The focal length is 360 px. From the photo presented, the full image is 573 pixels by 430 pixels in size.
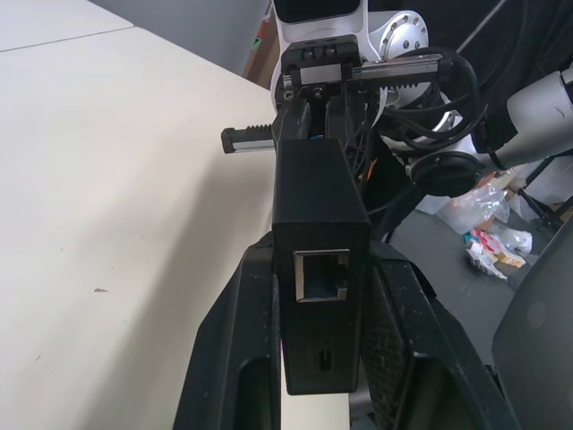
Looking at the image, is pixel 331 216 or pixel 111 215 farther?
pixel 111 215

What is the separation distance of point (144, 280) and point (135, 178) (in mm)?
111

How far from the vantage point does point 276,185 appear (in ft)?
0.285

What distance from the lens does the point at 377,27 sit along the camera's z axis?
0.828ft

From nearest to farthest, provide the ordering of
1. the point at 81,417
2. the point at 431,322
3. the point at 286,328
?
the point at 431,322
the point at 286,328
the point at 81,417

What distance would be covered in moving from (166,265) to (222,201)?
103mm

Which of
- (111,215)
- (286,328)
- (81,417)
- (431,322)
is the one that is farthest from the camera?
(111,215)

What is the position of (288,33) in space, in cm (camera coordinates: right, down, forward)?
(0.1, -9.3, 17.9)

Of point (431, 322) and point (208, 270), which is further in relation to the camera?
point (208, 270)

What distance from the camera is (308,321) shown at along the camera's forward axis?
0.081 metres

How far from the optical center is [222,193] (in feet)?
1.134

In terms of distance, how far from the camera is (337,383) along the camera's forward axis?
0.091 m

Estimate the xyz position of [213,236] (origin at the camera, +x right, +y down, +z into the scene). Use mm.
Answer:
(-60, 16, 296)

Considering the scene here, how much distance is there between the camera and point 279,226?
72mm

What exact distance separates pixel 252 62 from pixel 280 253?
878 mm

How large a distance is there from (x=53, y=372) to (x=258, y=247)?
0.497 ft

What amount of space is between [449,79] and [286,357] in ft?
0.505

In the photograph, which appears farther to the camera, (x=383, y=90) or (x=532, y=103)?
(x=532, y=103)

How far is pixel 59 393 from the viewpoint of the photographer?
0.539 ft

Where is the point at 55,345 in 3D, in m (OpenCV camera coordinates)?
(-0.118, 0.066, 0.179)

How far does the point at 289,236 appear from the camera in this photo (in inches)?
2.88

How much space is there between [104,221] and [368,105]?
0.650 ft

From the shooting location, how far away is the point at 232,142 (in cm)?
21.6
